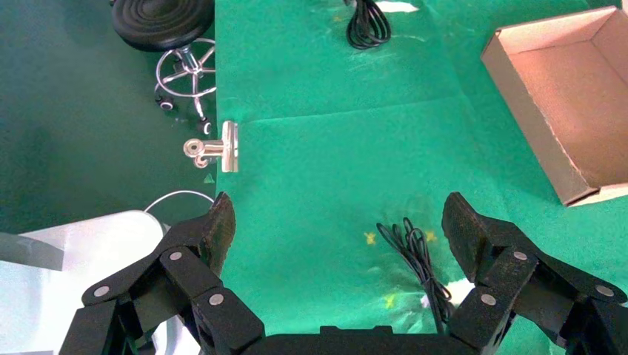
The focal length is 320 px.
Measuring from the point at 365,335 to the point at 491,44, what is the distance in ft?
1.611

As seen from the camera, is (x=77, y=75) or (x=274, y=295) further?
(x=77, y=75)

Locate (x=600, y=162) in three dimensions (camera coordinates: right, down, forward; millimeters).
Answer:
(344, -23, 386)

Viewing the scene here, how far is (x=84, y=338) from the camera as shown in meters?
0.071

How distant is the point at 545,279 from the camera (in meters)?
0.096

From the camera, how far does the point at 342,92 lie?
45.0cm

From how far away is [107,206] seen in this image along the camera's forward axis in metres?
1.259

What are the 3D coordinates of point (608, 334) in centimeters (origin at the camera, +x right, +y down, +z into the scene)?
(6.8, 3.6, 7.5)

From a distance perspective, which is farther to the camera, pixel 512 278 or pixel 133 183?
pixel 133 183

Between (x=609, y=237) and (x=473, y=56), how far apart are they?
286 millimetres

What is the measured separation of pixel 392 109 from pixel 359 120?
48mm

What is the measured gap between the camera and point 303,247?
0.360 metres

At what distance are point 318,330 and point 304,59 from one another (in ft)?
1.197

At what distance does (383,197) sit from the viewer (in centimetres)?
38.1

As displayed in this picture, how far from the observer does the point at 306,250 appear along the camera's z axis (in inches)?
14.13

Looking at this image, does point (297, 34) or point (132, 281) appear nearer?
point (132, 281)

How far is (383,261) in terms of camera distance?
0.350 metres

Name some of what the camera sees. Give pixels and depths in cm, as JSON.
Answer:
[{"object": "stool", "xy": [166, 29], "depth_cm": 95.6}]
